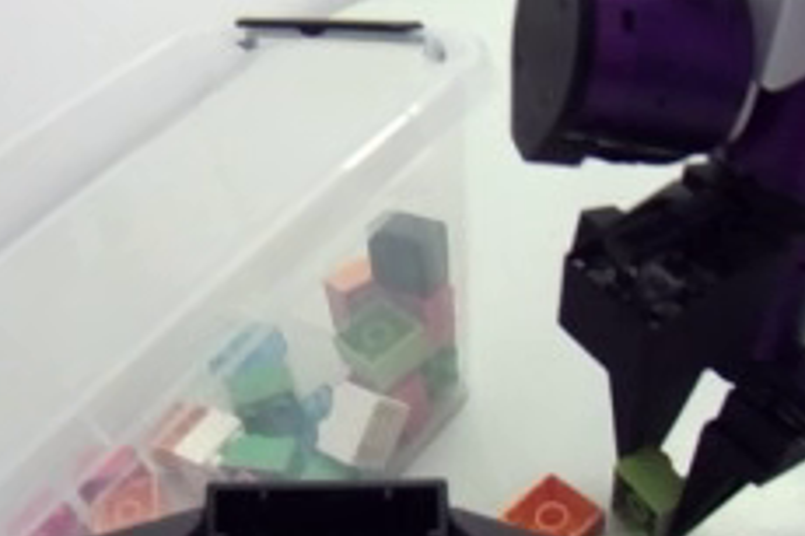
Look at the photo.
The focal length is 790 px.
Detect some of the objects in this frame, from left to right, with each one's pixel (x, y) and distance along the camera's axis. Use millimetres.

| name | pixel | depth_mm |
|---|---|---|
| red toy block | [138, 499] | 223 |
| green toy block | [253, 453] | 265 |
| green toy block | [257, 383] | 252 |
| red toy block | [348, 289] | 277 |
| white toy block | [362, 429] | 322 |
| green toy block | [383, 345] | 311 |
| teal toy block | [407, 253] | 301 |

